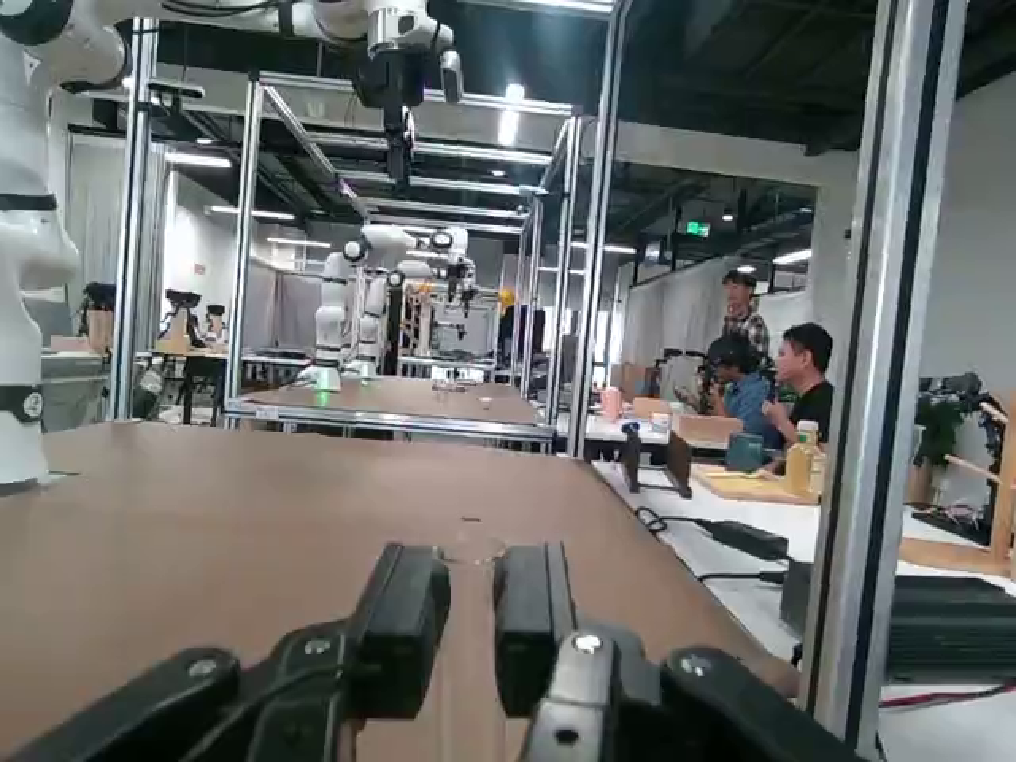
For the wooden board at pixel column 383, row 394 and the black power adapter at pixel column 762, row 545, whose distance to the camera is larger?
the wooden board
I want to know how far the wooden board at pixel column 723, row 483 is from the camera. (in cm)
138.8 centimeters
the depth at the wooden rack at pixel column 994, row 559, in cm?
97.4 centimeters
